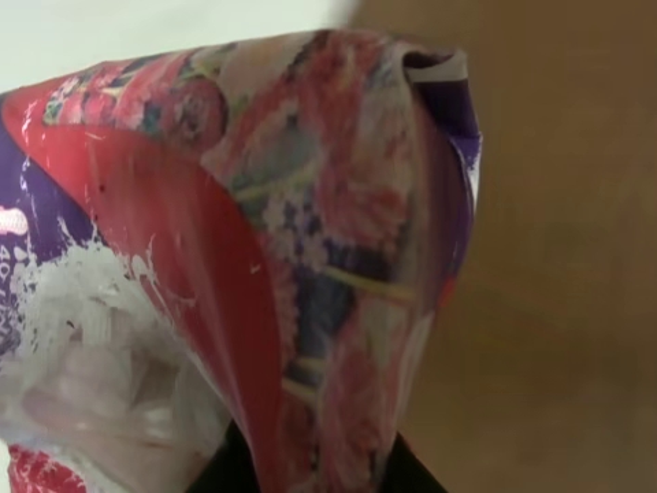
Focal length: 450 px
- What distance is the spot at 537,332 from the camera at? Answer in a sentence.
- The spot at 537,332 is at a depth of 25.5 cm.
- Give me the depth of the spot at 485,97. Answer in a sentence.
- From the viewpoint of this photo, the spot at 485,97 is 31.1 cm away.
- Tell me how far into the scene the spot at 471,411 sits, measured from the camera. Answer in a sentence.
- Seen from the camera, the spot at 471,411 lies at a depth of 26.0 cm.
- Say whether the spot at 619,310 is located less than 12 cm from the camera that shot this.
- no
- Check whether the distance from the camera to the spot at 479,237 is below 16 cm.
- no
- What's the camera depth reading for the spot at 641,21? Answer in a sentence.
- The spot at 641,21 sits 27.4 cm from the camera.
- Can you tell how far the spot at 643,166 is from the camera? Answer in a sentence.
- The spot at 643,166 sits 25.2 cm from the camera.
